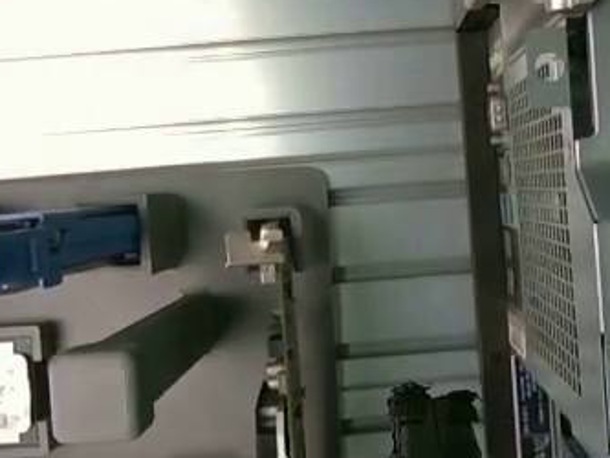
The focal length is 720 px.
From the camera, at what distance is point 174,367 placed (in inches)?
11.59

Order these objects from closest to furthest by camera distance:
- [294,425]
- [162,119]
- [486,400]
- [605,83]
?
[605,83] → [294,425] → [486,400] → [162,119]

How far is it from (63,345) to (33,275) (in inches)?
6.27

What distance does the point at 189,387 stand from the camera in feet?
1.249

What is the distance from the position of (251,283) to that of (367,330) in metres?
0.064

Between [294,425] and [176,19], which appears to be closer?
[294,425]

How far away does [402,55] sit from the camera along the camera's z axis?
36.1 cm

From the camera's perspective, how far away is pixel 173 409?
382 mm

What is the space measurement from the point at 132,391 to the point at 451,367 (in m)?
0.185

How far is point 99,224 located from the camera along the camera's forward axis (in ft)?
0.973

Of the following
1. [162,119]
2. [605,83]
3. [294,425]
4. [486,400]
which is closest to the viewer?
[605,83]

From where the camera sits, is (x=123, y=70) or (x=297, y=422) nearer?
(x=297, y=422)

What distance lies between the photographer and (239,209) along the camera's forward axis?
1.224 ft

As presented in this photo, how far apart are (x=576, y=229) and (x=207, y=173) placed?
20.9cm

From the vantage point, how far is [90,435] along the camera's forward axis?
0.238 metres

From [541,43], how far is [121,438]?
180 mm

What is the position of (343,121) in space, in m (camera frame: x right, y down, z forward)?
(0.020, -0.055, 0.367)

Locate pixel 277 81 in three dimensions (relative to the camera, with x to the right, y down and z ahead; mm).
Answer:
(-13, -75, 369)

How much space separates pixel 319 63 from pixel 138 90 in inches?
3.69

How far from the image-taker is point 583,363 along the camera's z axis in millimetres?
219

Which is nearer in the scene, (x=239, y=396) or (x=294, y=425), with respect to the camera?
(x=294, y=425)

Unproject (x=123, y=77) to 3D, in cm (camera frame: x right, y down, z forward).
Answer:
(-9.1, -7.7, 37.9)

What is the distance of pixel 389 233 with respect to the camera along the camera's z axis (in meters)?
0.368
